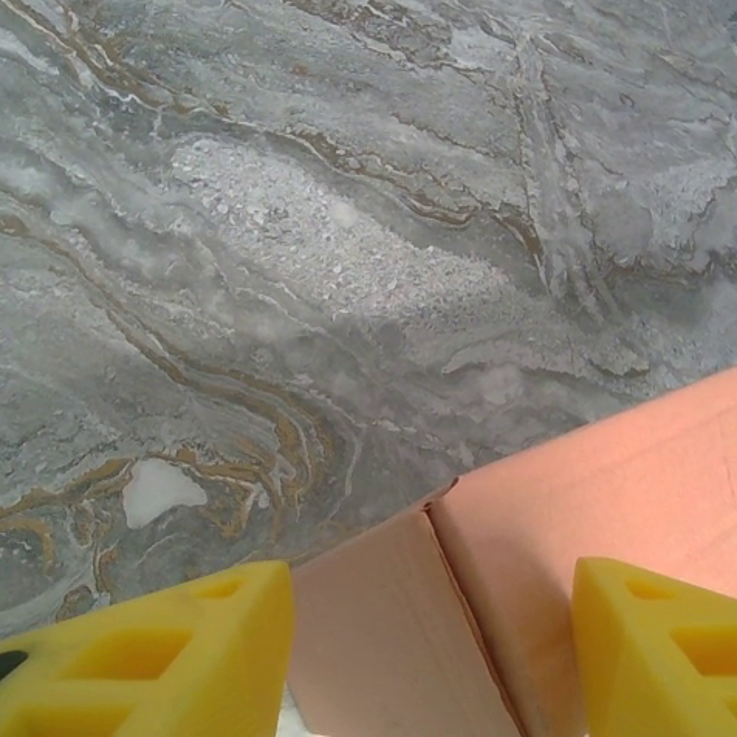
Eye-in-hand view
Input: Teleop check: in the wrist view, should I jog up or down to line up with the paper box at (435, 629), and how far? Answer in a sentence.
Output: Move 0.009 m down.
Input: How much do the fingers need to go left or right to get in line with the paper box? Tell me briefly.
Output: 0.001 m to the right or so.
